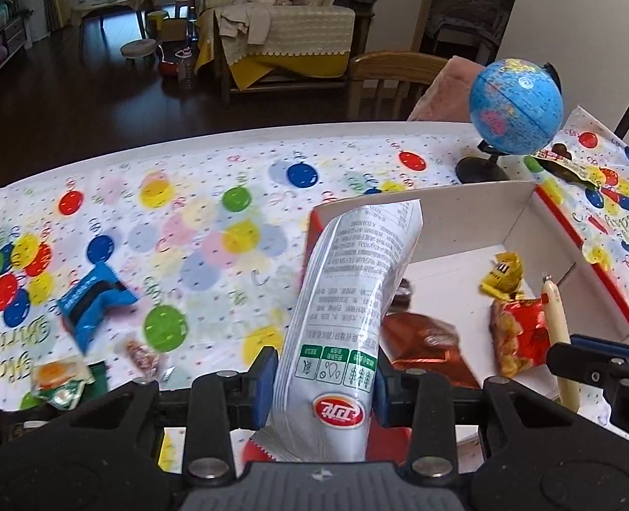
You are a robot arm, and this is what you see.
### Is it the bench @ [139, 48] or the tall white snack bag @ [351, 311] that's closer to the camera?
The tall white snack bag.

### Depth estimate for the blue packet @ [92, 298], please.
0.311m.

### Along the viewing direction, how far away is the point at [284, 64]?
1.830m.

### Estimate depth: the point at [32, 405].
0.268m.

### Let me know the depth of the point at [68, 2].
3.014m.

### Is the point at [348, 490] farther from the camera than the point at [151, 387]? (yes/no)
No.

